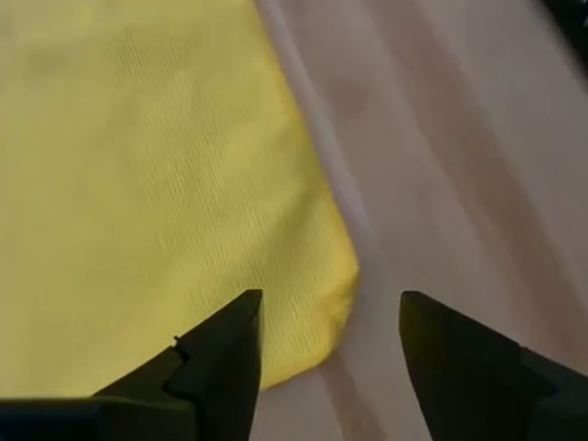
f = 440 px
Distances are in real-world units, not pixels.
point-to-point distance the spot at (91, 167)–the spot at (269, 411): 13.5 centimetres
the spot at (269, 411) camera depth: 17.6 centimetres
the spot at (117, 200) camera distance: 19.9 centimetres
the spot at (103, 103) depth: 21.3 centimetres
